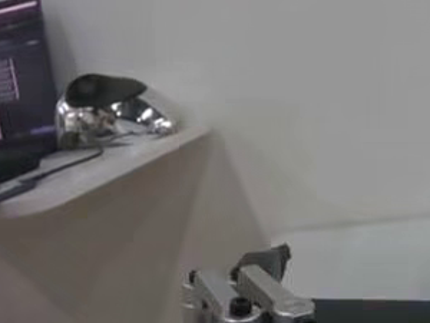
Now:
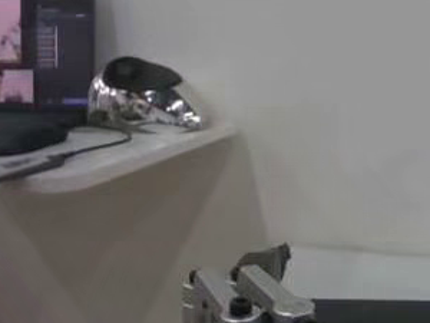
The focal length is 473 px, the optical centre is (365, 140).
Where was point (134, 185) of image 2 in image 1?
[120, 203]
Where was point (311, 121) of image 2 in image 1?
[283, 106]
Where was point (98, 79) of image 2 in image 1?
[61, 103]
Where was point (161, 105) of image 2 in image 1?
[130, 117]
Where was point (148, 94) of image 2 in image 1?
[115, 107]
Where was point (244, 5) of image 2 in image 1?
[195, 2]
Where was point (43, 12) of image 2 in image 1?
out of view
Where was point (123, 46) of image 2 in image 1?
[83, 66]
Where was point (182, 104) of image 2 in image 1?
[151, 111]
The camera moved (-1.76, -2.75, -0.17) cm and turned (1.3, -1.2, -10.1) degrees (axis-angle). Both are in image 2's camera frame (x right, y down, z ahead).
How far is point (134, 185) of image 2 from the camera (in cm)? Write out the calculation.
In image 1: (120, 203)
Lens distortion: small
Corrected for the turn = (120, 203) rotated by (-1.3, 1.2, 10.1) degrees = (124, 170)
Disparity in y = 170 - 185 = -15 px
Pixels from centre = 170 - 140 = 30 px
Depth = (focal length * move down - pixels from centre * move ahead) / disparity = (473 * (-2.75) - 30 * (-0.17)) / (-15) = (-1300.75 - (-5.1)) / (-15) = -1295.65 / (-15) = 86.4 cm
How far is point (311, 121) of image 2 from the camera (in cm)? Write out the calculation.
In image 1: (283, 106)
Lens distortion: small
Corrected for the turn = (283, 106) rotated by (-1.3, 1.2, 10.1) degrees = (299, 104)
Disparity in y = 104 - 121 = -17 px
Pixels from centre = 104 - 140 = -36 px
Depth = (focal length * move down - pixels from centre * move ahead) / disparity = (473 * (-2.75) - (-36) * (-0.17)) / (-17) = (-1300.75 - 6.12) / (-17) = -1306.87 / (-17) = 76.9 cm
